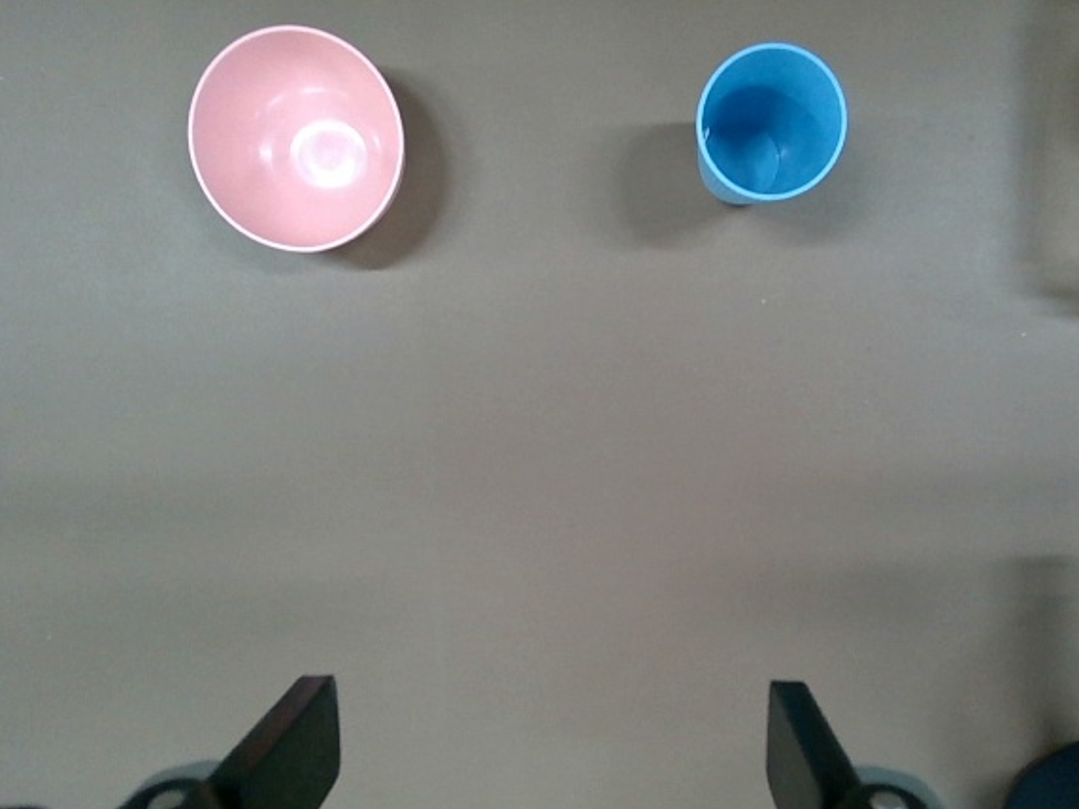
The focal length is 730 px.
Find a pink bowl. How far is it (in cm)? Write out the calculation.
Location: (295, 125)
Edge pixels: (296, 27), (296, 249)
Span in the image = 249 - 27 = 222 px
True span ~ 13.6 cm
Depth = focal length * true span / span in the image = 730 * 13.6 / 222 = 44.7 cm
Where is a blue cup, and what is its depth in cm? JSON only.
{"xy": [774, 106], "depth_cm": 46.4}
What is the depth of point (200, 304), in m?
0.525
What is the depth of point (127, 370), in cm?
53.2
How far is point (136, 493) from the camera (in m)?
0.546
